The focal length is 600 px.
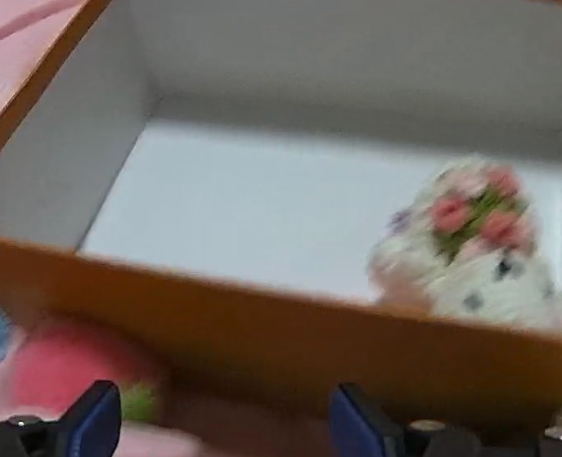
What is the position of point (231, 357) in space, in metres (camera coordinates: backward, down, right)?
(-0.255, 0.054, -0.021)

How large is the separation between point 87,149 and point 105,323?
15.0 centimetres

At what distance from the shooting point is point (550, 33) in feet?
1.03

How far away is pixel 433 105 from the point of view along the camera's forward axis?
0.39 meters

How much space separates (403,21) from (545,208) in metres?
0.14

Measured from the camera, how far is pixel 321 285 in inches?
13.20

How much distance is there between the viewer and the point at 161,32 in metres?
0.40

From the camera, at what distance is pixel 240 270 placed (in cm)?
35.0

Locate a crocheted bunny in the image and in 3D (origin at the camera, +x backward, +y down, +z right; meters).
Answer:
(478, 262), at (-0.247, 0.014, 0.083)

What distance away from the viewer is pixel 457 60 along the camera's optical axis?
0.35 m

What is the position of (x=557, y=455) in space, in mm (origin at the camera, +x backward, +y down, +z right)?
(-82, 34, 43)

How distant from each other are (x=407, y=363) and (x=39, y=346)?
16.7 centimetres

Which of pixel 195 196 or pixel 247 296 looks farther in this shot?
pixel 195 196

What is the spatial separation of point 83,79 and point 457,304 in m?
0.26

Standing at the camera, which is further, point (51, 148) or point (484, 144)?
point (484, 144)

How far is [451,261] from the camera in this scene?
10.56 inches

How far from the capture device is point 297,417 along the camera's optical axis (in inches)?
11.49

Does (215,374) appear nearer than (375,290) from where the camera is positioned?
Yes
